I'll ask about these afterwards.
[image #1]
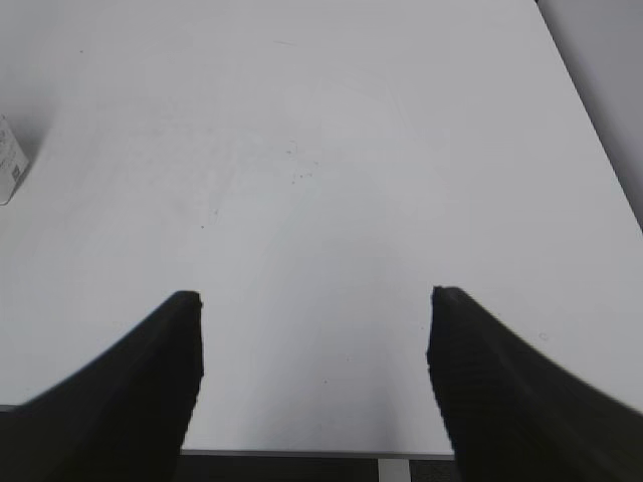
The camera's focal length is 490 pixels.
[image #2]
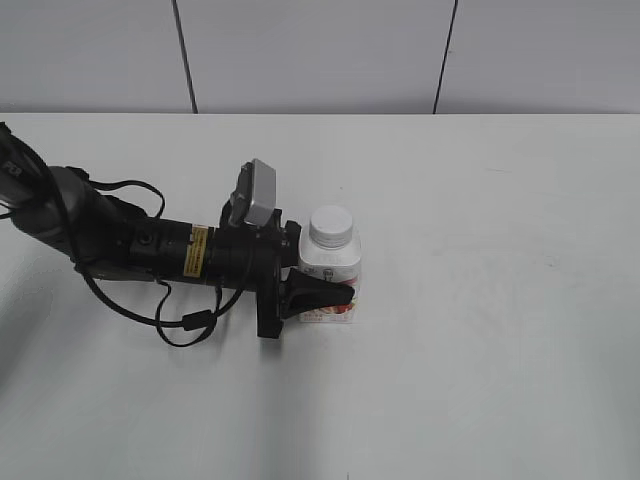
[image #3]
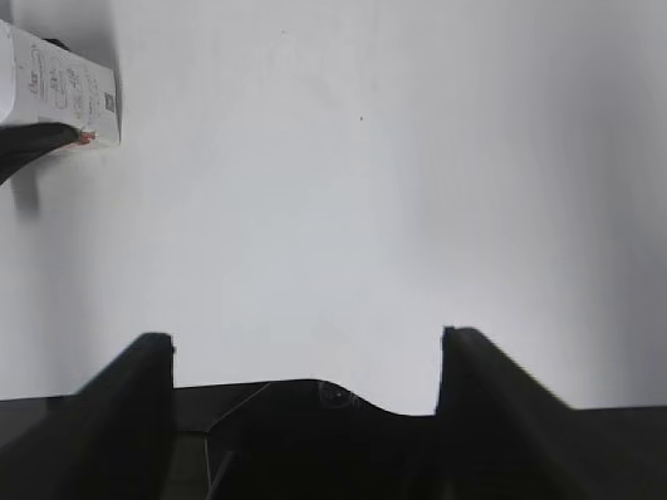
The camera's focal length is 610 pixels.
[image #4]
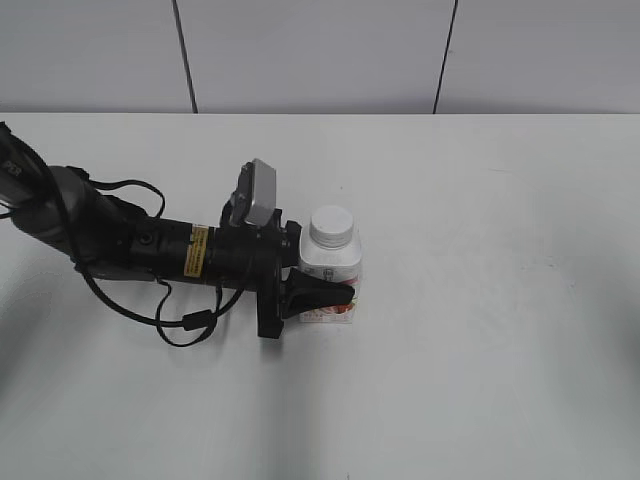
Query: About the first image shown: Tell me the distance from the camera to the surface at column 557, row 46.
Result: Looks like 632 mm.
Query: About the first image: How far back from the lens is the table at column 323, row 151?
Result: I'd estimate 493 mm.
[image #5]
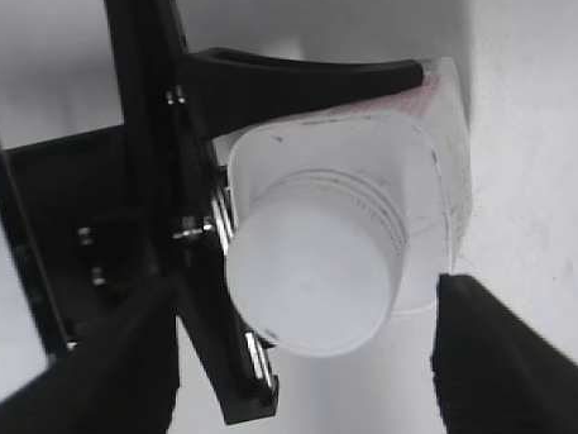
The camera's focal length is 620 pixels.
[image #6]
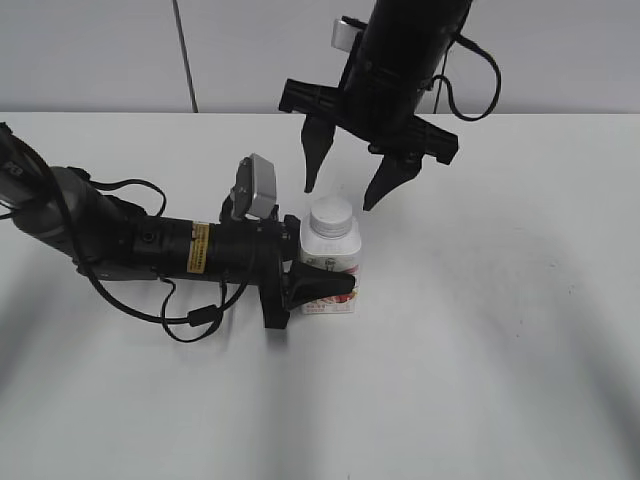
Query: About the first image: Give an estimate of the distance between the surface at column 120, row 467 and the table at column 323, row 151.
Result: About 434 mm.
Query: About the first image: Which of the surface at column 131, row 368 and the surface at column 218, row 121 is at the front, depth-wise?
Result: I'd say the surface at column 131, row 368.
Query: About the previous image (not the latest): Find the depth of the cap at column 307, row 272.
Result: 143 mm.
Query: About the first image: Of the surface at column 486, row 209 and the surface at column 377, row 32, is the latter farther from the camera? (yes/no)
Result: yes
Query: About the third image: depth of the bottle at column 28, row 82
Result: Its depth is about 351 mm.
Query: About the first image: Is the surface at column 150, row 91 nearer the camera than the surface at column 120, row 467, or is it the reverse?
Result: Should be the surface at column 120, row 467.
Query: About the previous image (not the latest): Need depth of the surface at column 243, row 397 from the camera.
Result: The camera is 235 mm from the surface at column 243, row 397.
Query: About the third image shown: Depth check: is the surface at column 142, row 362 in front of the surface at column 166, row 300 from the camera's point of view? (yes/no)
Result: yes
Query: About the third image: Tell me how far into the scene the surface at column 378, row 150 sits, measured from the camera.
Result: The surface at column 378, row 150 sits about 373 mm away.
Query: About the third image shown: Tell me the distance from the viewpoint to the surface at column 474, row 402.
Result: Depth: 99 mm.
